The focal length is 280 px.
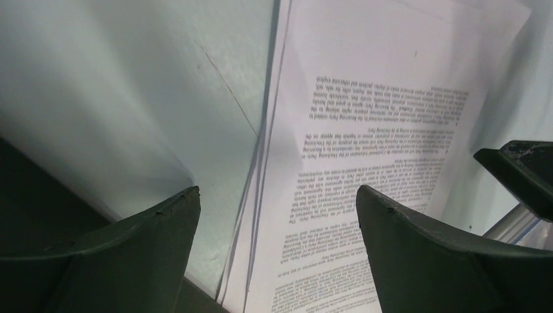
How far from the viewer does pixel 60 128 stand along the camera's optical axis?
110mm

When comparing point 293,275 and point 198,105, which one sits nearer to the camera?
point 198,105

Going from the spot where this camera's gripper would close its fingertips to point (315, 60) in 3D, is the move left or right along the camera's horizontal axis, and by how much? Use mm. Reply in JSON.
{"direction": "right", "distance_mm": 22}

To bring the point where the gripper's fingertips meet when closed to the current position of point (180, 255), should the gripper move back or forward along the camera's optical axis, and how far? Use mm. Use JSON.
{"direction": "back", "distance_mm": 27}

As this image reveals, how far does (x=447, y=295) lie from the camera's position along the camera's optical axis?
0.069 metres

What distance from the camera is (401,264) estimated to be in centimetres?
9.4

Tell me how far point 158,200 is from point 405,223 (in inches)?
4.46

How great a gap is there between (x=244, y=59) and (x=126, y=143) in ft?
0.220

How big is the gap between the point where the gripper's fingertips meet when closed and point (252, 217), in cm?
3.5

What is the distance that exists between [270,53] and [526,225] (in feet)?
1.805

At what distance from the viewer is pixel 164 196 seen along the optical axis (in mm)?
141

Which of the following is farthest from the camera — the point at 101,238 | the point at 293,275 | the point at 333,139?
the point at 293,275

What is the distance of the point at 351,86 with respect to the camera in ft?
0.573

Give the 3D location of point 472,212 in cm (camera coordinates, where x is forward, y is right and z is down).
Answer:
(34.0, 23.7, 6.8)

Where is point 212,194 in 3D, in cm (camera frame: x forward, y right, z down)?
(15.4, -3.6, 2.1)

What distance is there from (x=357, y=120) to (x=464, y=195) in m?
0.211

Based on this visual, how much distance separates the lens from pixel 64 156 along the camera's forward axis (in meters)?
0.114

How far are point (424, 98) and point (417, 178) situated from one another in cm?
7.4

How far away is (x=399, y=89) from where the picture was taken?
197mm

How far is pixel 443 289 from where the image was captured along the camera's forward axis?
71 millimetres

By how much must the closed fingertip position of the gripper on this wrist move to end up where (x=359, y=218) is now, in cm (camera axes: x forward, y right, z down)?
(-0.7, 4.3, 1.2)

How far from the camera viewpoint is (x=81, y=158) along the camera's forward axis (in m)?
0.117

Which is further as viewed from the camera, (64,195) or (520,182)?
(520,182)

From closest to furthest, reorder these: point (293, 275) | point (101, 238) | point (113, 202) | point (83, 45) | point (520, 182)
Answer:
point (101, 238) < point (83, 45) < point (113, 202) < point (293, 275) < point (520, 182)

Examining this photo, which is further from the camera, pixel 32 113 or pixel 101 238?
pixel 32 113

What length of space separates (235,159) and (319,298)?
16.4 cm

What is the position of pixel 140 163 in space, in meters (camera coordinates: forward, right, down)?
(0.130, -0.064, 0.003)
